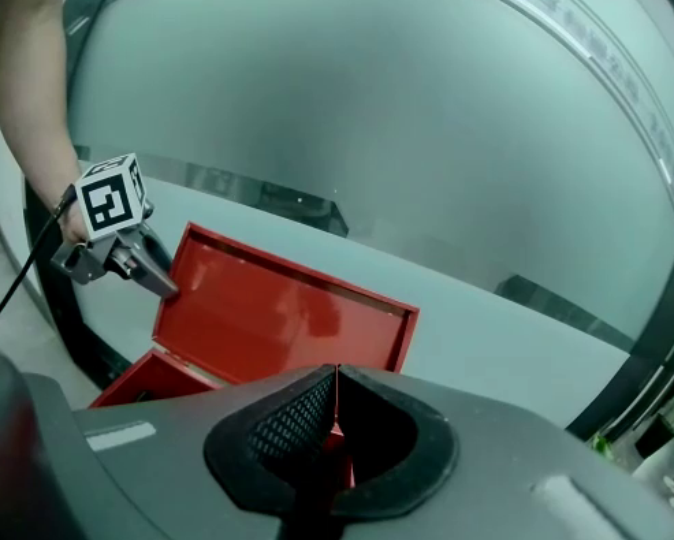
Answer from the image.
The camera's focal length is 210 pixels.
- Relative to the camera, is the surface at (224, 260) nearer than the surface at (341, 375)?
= No
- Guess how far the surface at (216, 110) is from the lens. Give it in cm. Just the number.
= 22.9
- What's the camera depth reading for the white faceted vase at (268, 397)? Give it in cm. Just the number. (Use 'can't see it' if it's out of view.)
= can't see it
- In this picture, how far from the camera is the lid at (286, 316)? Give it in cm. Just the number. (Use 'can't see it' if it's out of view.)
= 26.9
